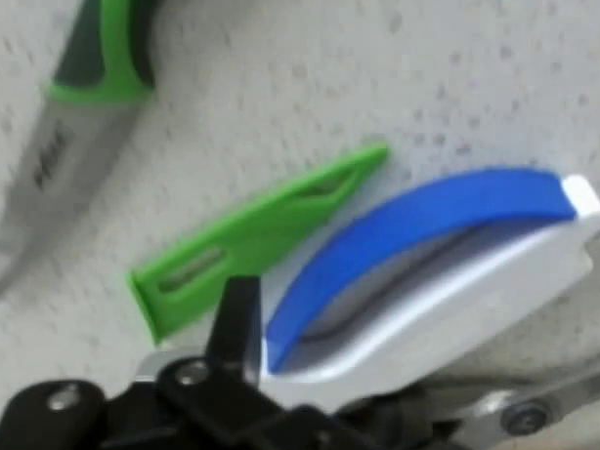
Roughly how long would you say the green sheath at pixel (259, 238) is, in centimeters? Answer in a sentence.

Lengthwise, the green sheath at pixel (259, 238) comes in at around 9.6 centimeters.

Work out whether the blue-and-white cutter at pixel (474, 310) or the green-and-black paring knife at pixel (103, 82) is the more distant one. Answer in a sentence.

Of the blue-and-white cutter at pixel (474, 310) and the green-and-black paring knife at pixel (103, 82), the one farther from the camera is the blue-and-white cutter.

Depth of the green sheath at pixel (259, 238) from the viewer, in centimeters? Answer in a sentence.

In this image, the depth of the green sheath at pixel (259, 238) is roughly 22.4 centimeters.

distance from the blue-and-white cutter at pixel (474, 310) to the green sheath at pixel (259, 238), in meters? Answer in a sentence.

The direct distance between the blue-and-white cutter at pixel (474, 310) and the green sheath at pixel (259, 238) works out to 0.072 meters.

